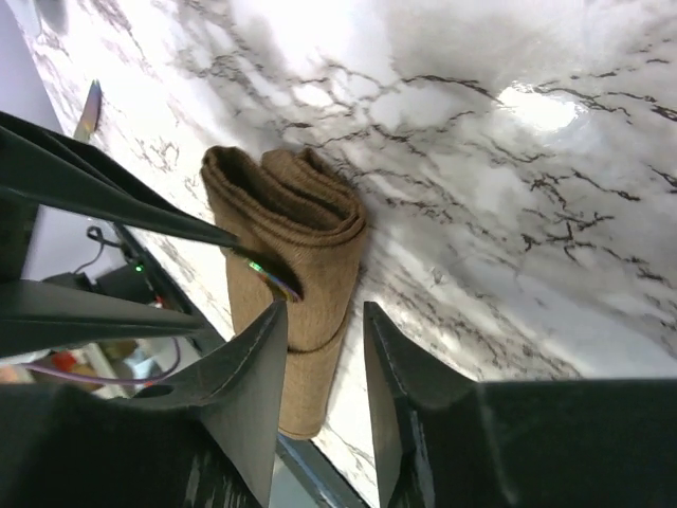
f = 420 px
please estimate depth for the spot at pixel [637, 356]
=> Roughly 11.5 cm
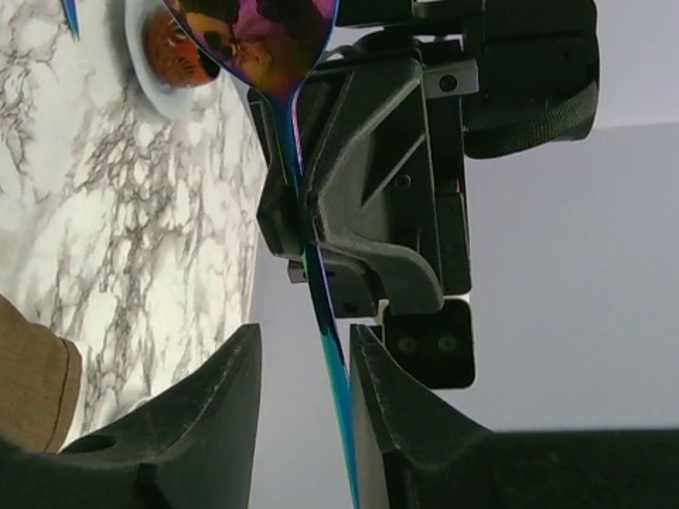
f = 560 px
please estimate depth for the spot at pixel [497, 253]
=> Roughly 82.2 cm
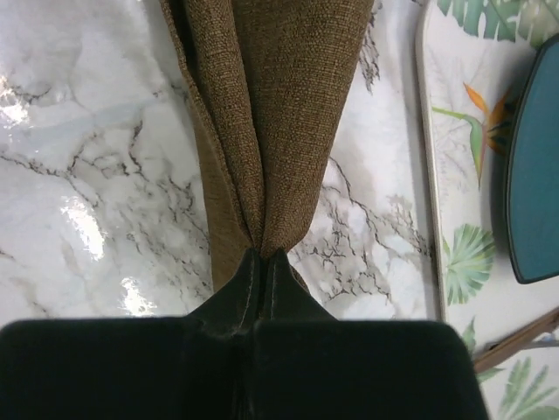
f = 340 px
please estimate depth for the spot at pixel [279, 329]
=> Roughly 3.4 cm
